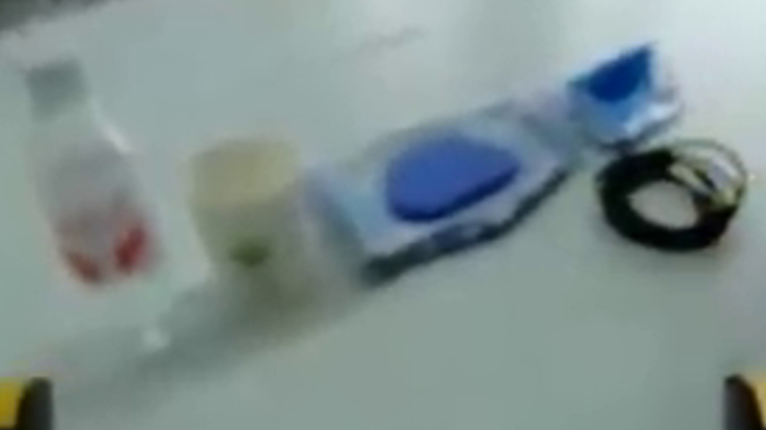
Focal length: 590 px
**Question:** Nudge the blue disc at (445, 174) a little leftward in the picture: are the cup at (253, 221) and the blue disc at (445, 174) then further apart or closer together?
**Answer:** Closer together

**Question:** If x-coordinates increased from the right edge toward the left edge, would the cup at (253, 221) have a lower x-coordinate than the blue disc at (445, 174)?
**Answer:** No

